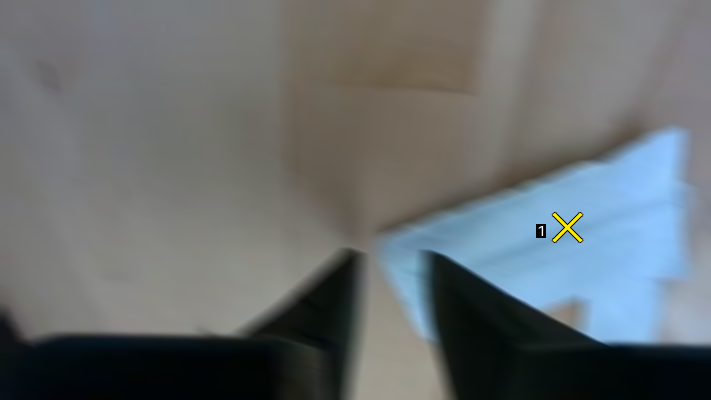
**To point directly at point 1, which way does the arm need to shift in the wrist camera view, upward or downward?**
up

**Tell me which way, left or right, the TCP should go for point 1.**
right

